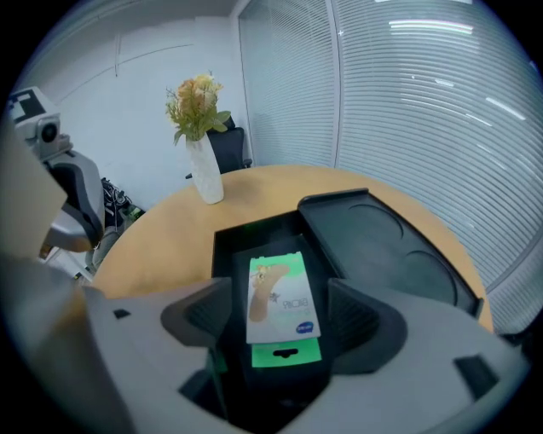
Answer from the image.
> Tell me the distance from the viewpoint to the spot at pixel (x=349, y=134). I need it in millimeters. No need to be exact. Reply in plain English.
The photo places the spot at pixel (x=349, y=134) at a depth of 521 millimeters.
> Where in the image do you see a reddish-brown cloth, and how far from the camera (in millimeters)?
I can't tell, because I don't see any reddish-brown cloth.
